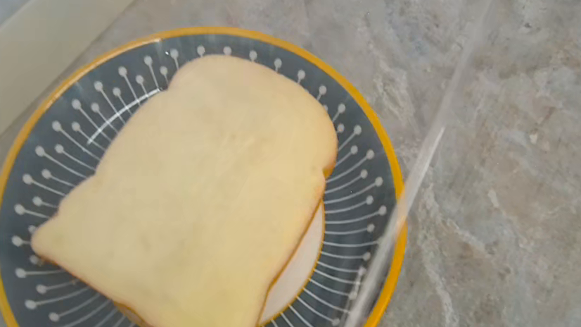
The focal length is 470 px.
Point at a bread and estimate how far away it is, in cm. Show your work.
Position in the image: (179, 230)
Edge pixels: (130, 309), (294, 83)
Apparent span = √((294 − 130)² + (309 − 83)²) = 279 px
Real span ≈ 13.5 cm
Distance from the camera = focal length × real span / apparent span = 470 × 13.5 / 279 = 22.7 cm
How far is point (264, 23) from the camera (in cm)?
33.7
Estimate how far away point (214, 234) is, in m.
0.221
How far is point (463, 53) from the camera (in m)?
0.333
